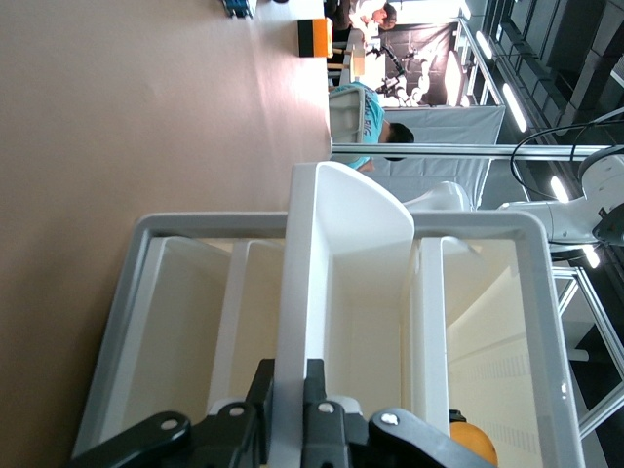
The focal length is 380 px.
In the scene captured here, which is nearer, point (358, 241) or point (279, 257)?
point (358, 241)

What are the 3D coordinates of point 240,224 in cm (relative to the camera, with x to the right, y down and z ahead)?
(-5.5, -1.0, 27.7)

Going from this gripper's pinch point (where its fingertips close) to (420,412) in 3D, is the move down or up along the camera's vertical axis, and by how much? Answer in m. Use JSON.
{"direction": "down", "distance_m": 0.037}

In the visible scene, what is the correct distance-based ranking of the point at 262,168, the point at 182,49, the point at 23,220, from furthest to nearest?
the point at 262,168, the point at 182,49, the point at 23,220

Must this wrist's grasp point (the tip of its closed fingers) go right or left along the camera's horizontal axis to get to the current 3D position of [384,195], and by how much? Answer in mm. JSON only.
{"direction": "right", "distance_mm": 51}

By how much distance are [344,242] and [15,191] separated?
18.7 centimetres

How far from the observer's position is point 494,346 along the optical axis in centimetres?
29.8

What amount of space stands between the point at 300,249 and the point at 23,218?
0.15 metres

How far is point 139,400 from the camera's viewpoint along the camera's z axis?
0.26 m

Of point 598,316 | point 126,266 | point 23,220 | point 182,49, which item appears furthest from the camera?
point 598,316

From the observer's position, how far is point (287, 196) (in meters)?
0.79

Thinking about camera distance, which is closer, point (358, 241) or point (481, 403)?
point (358, 241)

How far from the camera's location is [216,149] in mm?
431

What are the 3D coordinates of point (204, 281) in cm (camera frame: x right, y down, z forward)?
(-9.4, 3.6, 31.9)

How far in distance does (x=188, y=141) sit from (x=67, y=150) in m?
0.15

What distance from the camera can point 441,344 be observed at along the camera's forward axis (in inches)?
8.69

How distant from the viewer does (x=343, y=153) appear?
1.43m

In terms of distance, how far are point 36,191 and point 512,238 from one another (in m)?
0.29

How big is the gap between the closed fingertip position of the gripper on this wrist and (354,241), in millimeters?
116

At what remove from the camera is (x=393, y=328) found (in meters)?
0.35

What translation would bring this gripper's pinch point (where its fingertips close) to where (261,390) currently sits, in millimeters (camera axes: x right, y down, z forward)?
(-9, -8, -31)

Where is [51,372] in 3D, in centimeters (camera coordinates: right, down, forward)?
(-15.1, 7.7, 21.5)

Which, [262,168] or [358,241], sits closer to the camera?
[358,241]

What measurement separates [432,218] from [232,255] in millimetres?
141

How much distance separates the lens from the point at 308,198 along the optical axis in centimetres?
18.2

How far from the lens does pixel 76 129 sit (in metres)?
0.23

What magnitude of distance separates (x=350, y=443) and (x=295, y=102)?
0.83m
